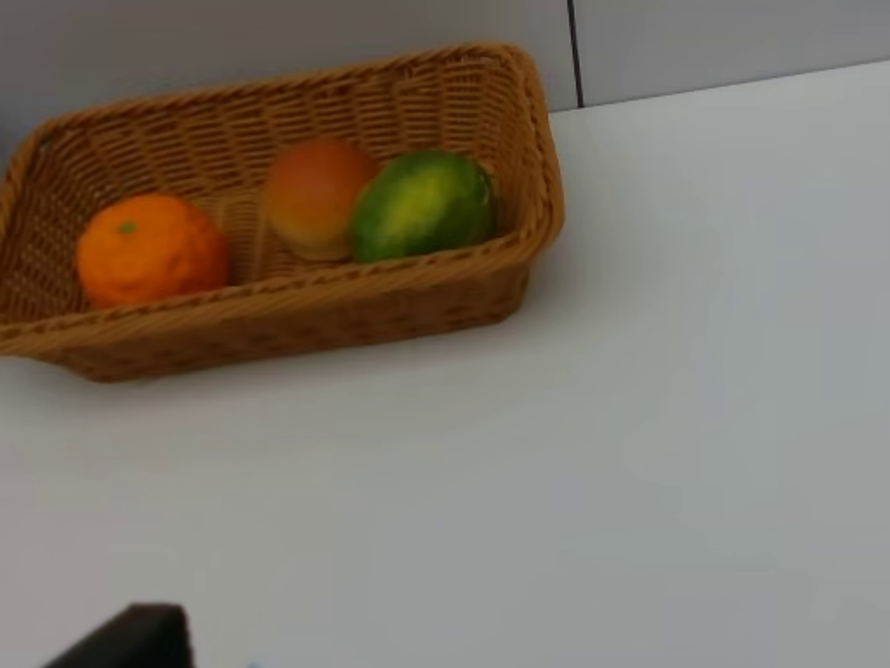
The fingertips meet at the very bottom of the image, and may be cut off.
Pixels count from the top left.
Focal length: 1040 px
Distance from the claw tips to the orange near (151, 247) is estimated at 44 cm.
